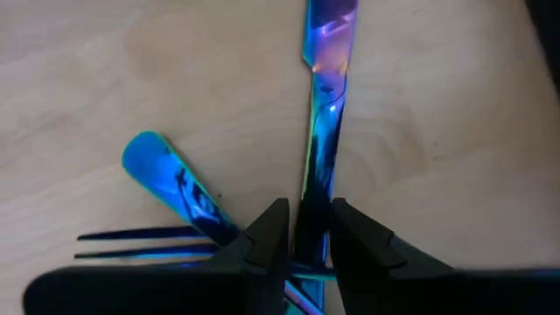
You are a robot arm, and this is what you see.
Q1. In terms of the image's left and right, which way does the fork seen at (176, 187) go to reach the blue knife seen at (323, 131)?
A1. right

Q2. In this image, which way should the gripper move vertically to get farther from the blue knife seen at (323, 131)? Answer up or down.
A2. down

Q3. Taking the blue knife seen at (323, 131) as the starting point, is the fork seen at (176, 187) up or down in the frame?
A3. down

